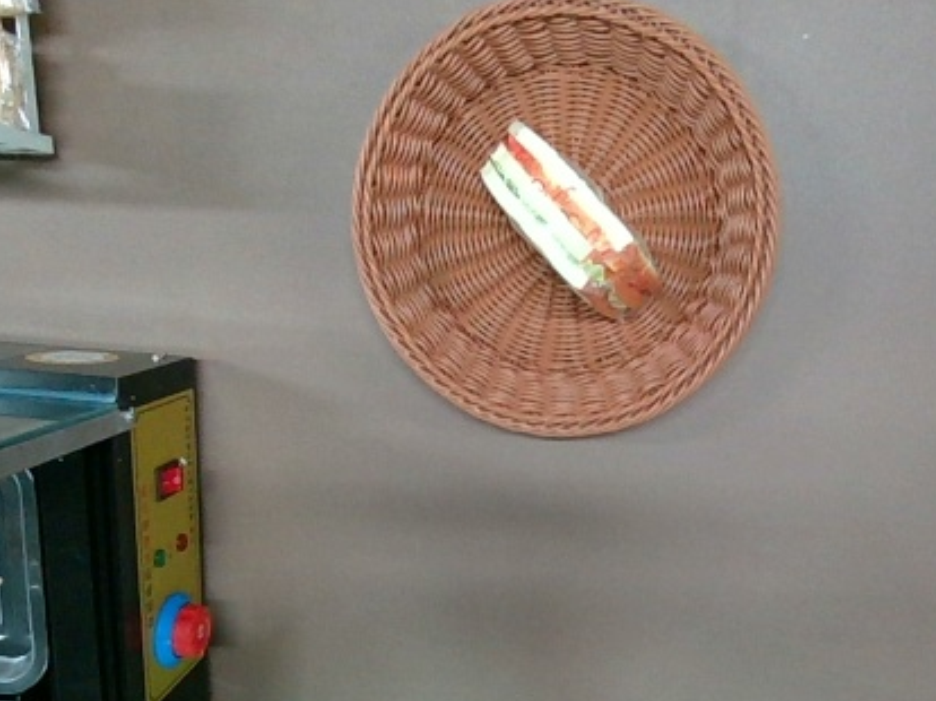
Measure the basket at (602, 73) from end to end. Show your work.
Real size ≈ 29.2 cm
Endpoints: (412, 367), (721, 58)
Apparent size = √((721 − 412)² + (367 − 58)²) = 437 px
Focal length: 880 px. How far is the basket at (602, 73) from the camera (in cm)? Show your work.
Depth = focal length × real size ÷ apparent size = 880 × 29.2 ÷ 437 = 58.8 cm
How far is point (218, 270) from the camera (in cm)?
67.0
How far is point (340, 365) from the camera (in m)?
0.69
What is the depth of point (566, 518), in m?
0.71
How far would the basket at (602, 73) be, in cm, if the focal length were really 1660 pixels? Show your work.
Depth = focal length × real size ÷ apparent size = 1660 × 29.2 ÷ 437 = 110.9 cm
